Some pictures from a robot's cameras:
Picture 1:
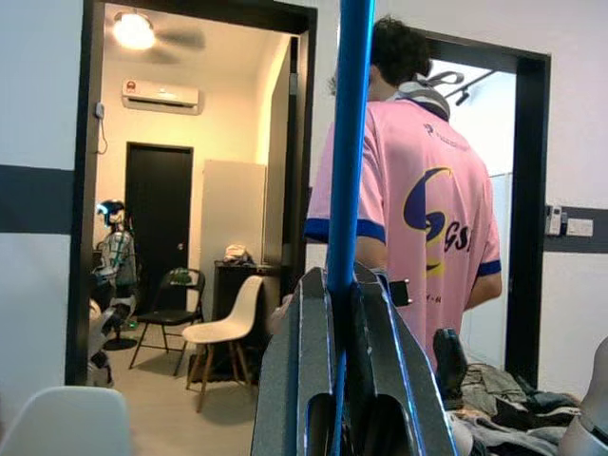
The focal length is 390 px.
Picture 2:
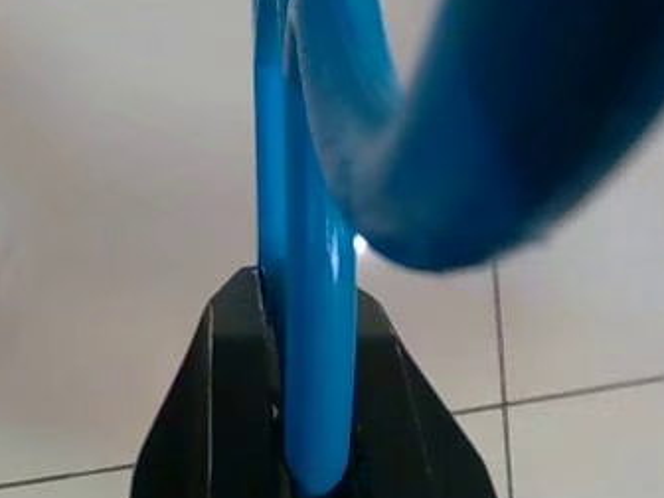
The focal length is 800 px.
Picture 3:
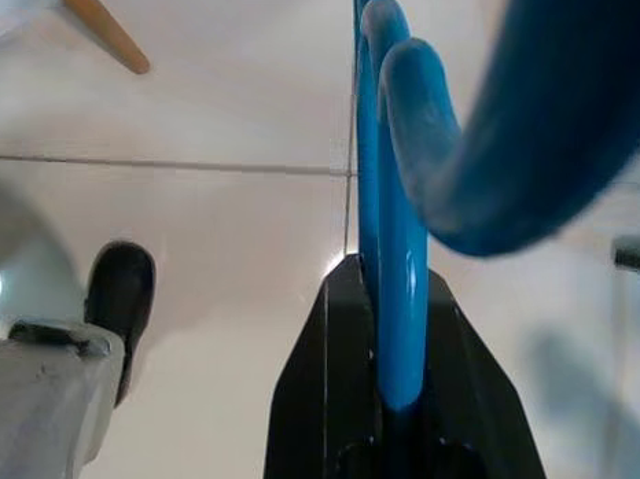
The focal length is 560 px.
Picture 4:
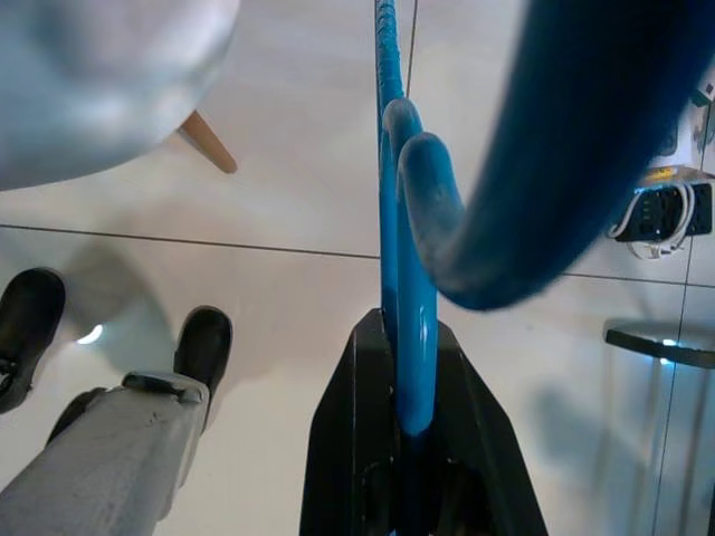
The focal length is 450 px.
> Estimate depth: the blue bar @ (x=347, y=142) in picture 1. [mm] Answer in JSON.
{"result_mm": 81}
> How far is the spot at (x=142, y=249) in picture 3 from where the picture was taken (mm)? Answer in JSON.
{"result_mm": 640}
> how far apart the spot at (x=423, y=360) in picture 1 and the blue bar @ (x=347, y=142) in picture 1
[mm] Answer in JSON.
{"result_mm": 46}
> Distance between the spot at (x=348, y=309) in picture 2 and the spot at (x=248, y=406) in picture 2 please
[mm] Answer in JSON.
{"result_mm": 14}
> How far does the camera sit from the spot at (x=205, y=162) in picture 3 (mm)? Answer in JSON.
{"result_mm": 645}
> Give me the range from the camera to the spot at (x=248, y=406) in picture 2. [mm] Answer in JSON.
{"result_mm": 74}
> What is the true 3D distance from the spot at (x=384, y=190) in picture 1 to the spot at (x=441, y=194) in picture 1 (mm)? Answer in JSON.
{"result_mm": 134}
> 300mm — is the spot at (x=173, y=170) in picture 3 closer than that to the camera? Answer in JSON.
{"result": false}
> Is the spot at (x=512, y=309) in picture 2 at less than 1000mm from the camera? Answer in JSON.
{"result": true}
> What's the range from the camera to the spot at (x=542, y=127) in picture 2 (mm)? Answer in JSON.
{"result_mm": 51}
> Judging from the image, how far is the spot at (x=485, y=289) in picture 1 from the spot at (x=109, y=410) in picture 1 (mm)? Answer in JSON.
{"result_mm": 926}
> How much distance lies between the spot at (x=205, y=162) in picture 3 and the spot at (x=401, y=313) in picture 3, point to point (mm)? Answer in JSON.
{"result_mm": 603}
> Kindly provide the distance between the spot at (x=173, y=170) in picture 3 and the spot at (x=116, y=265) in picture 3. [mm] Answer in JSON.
{"result_mm": 123}
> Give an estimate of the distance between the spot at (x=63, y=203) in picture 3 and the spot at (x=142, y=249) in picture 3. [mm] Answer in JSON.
{"result_mm": 98}
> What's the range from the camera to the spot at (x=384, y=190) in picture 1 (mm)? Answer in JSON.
{"result_mm": 798}
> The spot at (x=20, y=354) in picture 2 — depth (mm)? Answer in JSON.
{"result_mm": 660}
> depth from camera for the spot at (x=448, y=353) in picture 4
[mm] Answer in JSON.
{"result_mm": 80}
